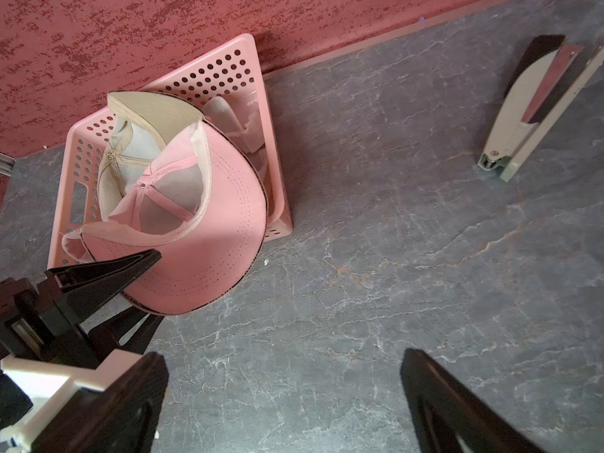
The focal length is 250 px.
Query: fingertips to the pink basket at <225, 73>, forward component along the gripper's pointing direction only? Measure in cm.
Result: 36.7 cm
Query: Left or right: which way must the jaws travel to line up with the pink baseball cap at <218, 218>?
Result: Left
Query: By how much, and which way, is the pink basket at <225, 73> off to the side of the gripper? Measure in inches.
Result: Left by 3.3 in
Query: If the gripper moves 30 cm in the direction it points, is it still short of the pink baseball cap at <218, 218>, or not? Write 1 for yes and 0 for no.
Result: 0
